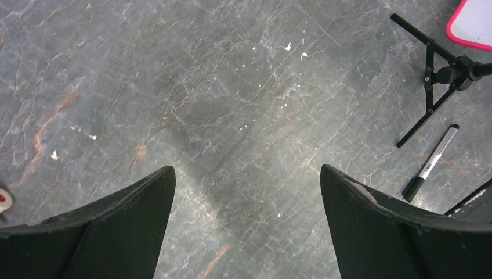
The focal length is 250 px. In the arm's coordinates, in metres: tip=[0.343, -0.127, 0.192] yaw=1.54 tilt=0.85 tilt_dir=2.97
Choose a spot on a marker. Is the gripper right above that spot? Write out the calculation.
Marker: at (411, 191)
Spot straight below the gripper: (226, 148)
Offset right in the image ~ 0.281 m
Offset up in the image ~ -0.069 m
Image right, in the arm's axes = (cos(yaw), sin(yaw)) = (cos(1.54), sin(1.54)) = (0.031, 1.000)
Image up, in the arm's axes = (-sin(yaw), cos(yaw)) = (-1.000, 0.031)
Move = offset right * image right + offset up * image up = 0.281 * (0.031, 1.000) + (-0.069) * (-1.000, 0.031) = (0.078, 0.279) m
Target = tip + move = (0.343, -0.127) + (0.078, 0.279) = (0.421, 0.152) m
Distance to move = sqrt(0.078**2 + 0.279**2) = 0.290 m
Lined up (within 0.02 m)? 0.290 >= 0.02, so no
